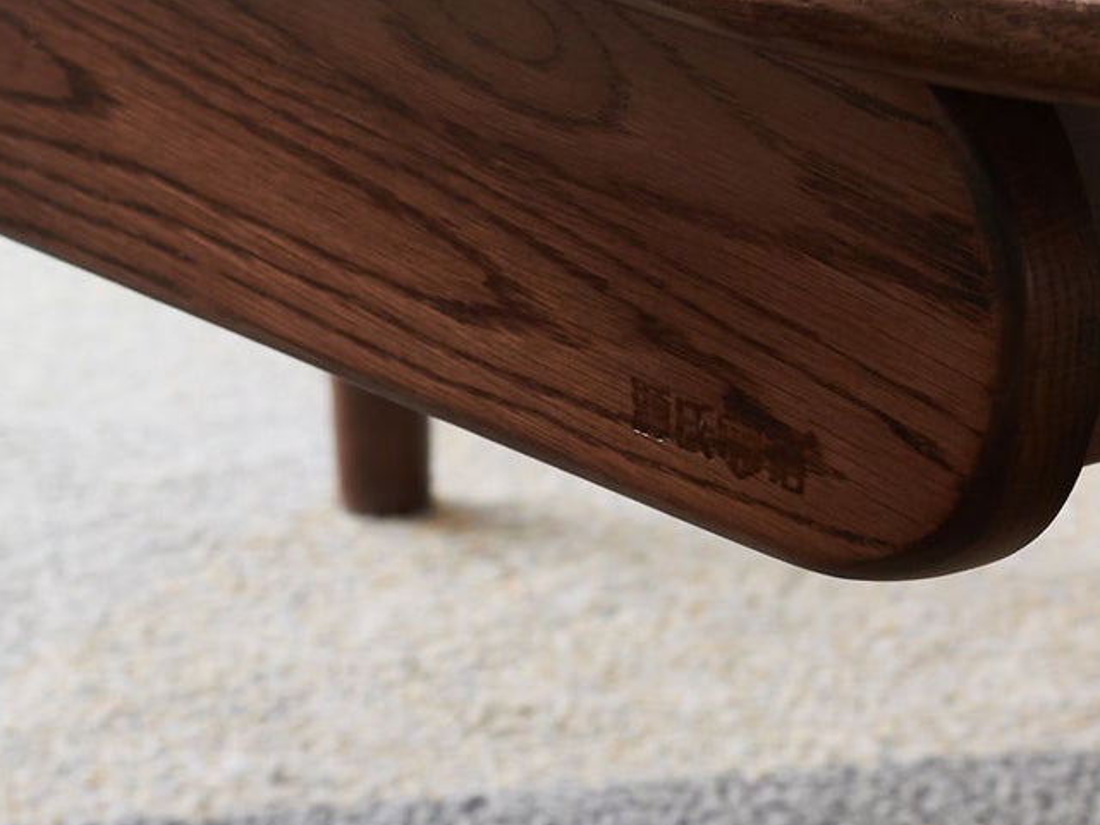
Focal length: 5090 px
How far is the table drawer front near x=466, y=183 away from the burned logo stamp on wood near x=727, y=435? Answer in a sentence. In the real scene, the table drawer front near x=466, y=183 and the burned logo stamp on wood near x=727, y=435 are separated by 6.8 centimeters, point to point.
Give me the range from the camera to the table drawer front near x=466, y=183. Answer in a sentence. Looking through the camera, the table drawer front near x=466, y=183 is about 91.2 centimeters away.
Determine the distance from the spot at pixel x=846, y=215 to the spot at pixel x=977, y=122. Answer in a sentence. The straight-line distance between the spot at pixel x=846, y=215 and the spot at pixel x=977, y=122 is 3.3 centimeters.
